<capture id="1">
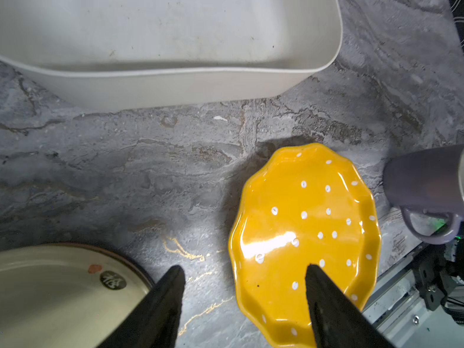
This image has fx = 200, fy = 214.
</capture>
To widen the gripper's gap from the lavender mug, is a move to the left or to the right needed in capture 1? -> Left
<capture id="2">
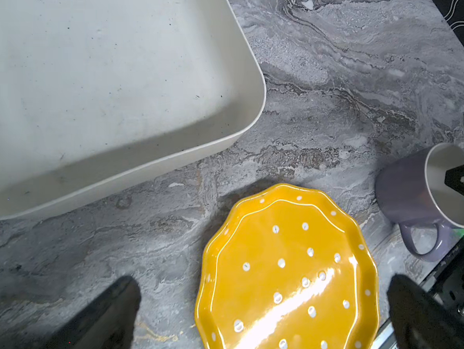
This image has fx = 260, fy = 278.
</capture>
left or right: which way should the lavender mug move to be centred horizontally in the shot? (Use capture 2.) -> Left
